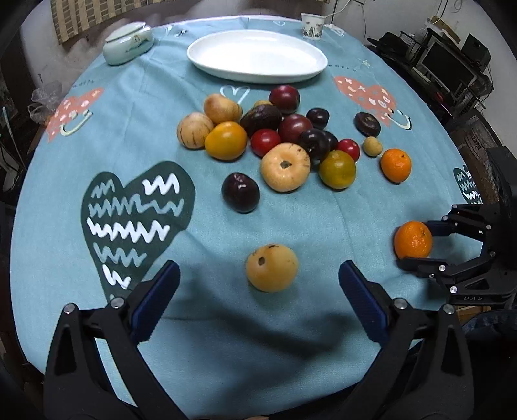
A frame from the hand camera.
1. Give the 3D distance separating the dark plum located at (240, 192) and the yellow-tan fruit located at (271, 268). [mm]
66 mm.
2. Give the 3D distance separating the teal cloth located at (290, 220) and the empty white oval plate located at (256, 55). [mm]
332 mm.
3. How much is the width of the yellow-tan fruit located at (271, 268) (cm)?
3.9 cm.
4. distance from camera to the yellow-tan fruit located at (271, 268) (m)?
0.135 m.
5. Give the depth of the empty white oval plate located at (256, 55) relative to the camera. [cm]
30.7 cm.
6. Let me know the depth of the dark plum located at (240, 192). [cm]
16.2 cm.
